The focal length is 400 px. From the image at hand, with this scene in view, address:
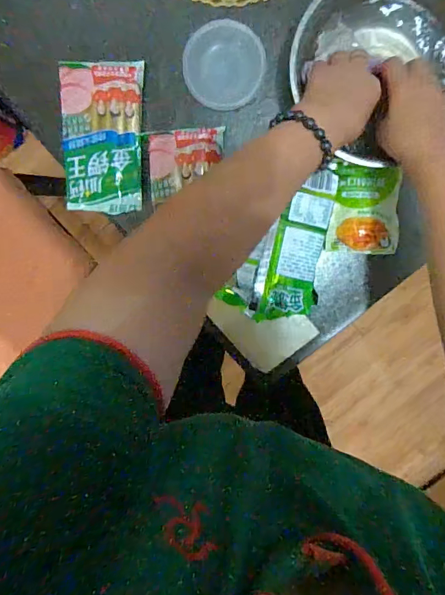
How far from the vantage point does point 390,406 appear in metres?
1.38

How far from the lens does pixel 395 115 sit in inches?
15.01

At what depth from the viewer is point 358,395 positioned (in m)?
1.39

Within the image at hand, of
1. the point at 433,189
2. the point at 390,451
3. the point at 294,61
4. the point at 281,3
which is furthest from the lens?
the point at 390,451

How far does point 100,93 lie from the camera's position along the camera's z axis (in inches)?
18.86

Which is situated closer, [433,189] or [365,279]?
[433,189]

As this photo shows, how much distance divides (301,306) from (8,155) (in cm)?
107.0

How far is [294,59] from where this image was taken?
1.344 ft

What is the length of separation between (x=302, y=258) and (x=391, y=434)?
114.4 cm

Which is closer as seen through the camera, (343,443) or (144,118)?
(144,118)

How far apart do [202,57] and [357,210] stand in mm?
266

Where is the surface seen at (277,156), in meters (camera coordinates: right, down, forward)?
(0.050, -0.126, 0.346)

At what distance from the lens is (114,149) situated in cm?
49.0

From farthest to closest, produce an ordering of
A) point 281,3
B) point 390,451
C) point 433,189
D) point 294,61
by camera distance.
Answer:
point 390,451 > point 281,3 > point 294,61 > point 433,189

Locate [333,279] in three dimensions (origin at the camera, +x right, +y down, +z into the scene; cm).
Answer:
(14.9, -2.7, 53.0)

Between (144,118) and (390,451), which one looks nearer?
(144,118)

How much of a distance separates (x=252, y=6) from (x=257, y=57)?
0.07 meters

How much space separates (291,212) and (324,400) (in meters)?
1.05

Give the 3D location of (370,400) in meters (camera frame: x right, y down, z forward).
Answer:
(0.508, 0.343, 1.388)

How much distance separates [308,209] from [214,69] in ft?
0.66

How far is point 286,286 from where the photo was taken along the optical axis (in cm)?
48.4

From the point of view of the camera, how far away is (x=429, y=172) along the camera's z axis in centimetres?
37.0

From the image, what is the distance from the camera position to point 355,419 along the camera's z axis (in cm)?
140.0
